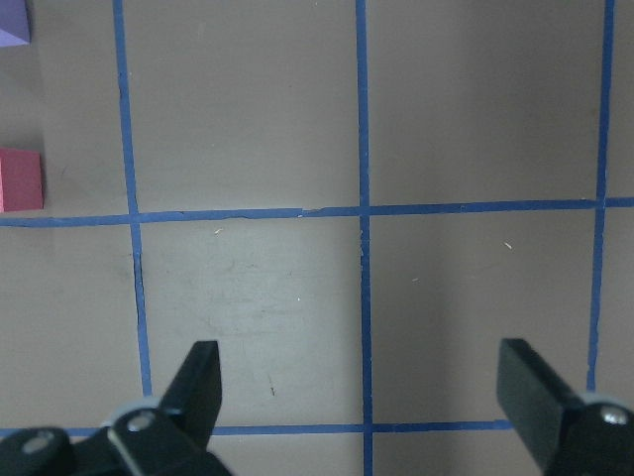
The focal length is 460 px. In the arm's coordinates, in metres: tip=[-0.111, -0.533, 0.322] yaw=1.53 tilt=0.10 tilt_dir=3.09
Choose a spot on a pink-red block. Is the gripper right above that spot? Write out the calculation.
Pink-red block: pixel (21, 173)
Spot straight below the gripper: (343, 241)
Offset right in the image ~ -0.315 m
Offset up in the image ~ 0.074 m
Image right, in the arm's axes = (cos(yaw), sin(yaw)) = (cos(1.53), sin(1.53)) = (0.041, 0.999)
Image up, in the arm's axes = (-sin(yaw), cos(yaw)) = (-0.999, 0.041)
Move = offset right * image right + offset up * image up = -0.315 * (0.041, 0.999) + 0.074 * (-0.999, 0.041) = (-0.087, -0.312) m
Target = tip + move = (-0.111, -0.533) + (-0.087, -0.312) = (-0.198, -0.845) m
Length of the move = sqrt((-0.087)**2 + (-0.312)**2) = 0.324 m
Lined up (within 0.02 m)? 0.324 >= 0.02, so no
